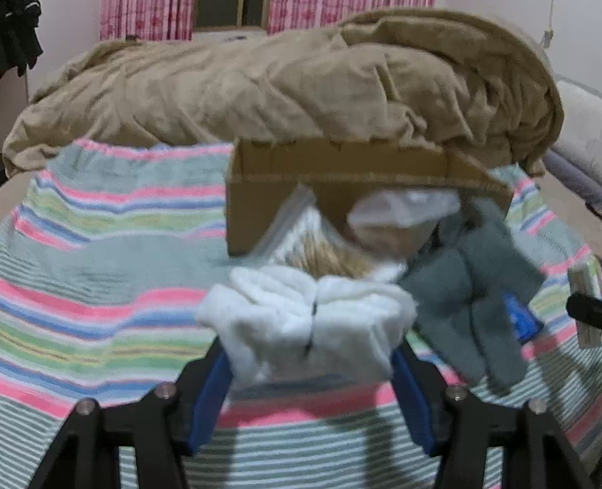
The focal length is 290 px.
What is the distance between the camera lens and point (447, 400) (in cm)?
6.5

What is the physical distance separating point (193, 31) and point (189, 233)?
279.0 centimetres

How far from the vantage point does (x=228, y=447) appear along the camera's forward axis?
0.364ft

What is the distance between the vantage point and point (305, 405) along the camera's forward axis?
0.133 meters

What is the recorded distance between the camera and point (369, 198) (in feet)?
0.546

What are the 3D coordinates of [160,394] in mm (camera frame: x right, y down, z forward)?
(-40, 42, 68)

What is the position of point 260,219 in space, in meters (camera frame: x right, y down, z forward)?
(-0.028, -0.018, 0.202)

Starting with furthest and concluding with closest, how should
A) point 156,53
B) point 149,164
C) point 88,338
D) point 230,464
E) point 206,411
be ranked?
point 156,53 → point 149,164 → point 88,338 → point 230,464 → point 206,411

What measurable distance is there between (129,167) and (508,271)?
0.418 metres

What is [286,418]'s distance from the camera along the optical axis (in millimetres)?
127

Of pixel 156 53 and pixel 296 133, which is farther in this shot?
pixel 156 53

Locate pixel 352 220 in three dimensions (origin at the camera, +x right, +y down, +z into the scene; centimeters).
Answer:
(2.8, -1.3, 15.7)

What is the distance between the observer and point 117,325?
166mm

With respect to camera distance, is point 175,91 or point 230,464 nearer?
point 230,464

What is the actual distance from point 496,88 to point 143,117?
0.625 metres

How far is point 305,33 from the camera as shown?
0.556m

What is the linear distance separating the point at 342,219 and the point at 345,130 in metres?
0.258

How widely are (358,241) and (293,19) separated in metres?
2.746

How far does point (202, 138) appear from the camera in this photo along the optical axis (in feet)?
1.342

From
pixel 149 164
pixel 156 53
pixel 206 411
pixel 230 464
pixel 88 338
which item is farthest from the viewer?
pixel 156 53

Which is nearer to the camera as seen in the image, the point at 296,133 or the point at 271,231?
the point at 271,231

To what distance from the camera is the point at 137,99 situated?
1.300 ft

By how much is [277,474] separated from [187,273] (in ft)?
0.482
